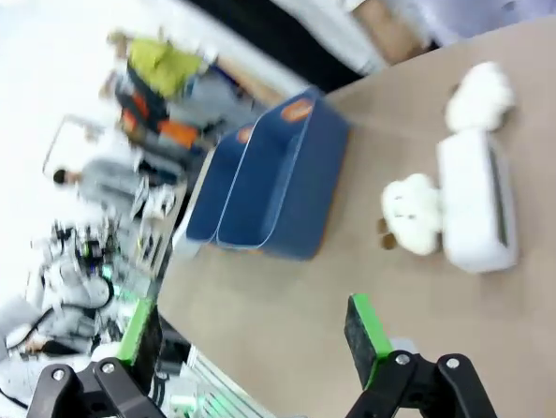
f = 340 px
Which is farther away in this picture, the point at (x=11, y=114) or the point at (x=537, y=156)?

The point at (x=11, y=114).

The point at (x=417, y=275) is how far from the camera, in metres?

0.4 meters.

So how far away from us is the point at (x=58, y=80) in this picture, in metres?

3.7 meters.

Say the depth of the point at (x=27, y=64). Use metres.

3.4 meters.

